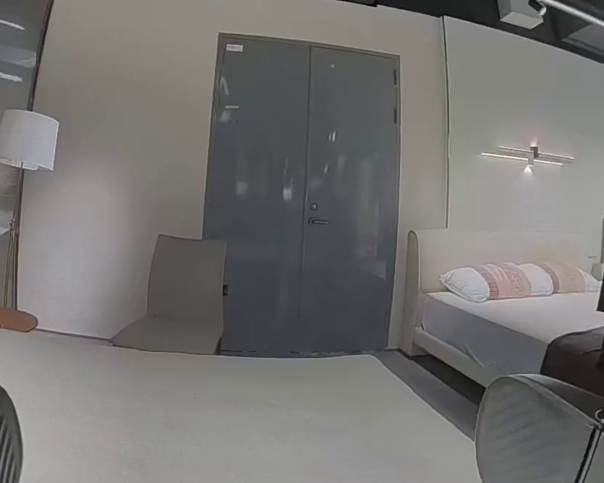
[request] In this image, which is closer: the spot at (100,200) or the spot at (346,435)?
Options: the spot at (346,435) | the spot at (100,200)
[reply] the spot at (346,435)
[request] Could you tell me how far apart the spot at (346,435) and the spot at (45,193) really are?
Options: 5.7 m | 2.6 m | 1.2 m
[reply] 2.6 m
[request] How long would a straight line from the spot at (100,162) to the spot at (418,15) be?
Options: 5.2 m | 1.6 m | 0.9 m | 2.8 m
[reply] 2.8 m
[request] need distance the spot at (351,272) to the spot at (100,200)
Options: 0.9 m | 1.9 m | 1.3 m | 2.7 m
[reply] 1.9 m
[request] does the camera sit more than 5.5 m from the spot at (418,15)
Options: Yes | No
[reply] No
